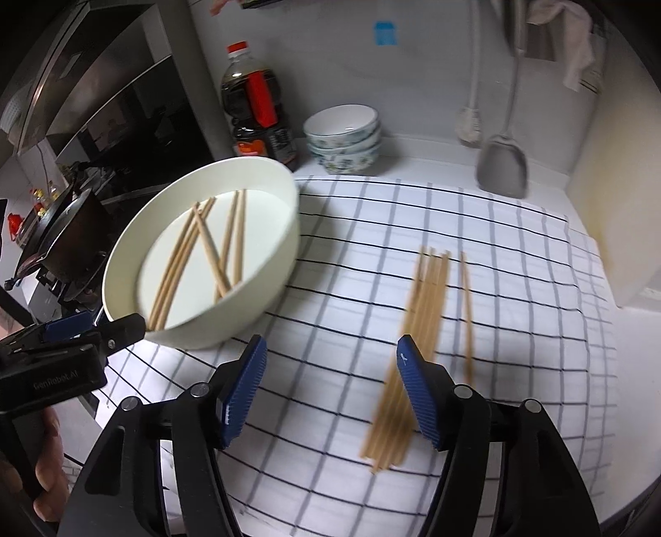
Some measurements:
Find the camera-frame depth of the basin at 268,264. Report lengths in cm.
Approximately 21 cm

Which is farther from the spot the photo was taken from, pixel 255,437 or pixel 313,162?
Pixel 313,162

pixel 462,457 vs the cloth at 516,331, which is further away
The cloth at 516,331

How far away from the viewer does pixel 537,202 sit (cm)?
Approximately 33 cm

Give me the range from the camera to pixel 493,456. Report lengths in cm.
Approximately 15 cm

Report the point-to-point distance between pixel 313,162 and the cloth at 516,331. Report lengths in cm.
Approximately 42 cm

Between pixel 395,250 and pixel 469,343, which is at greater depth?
Pixel 395,250

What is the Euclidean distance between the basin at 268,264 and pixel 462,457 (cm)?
Approximately 20 cm

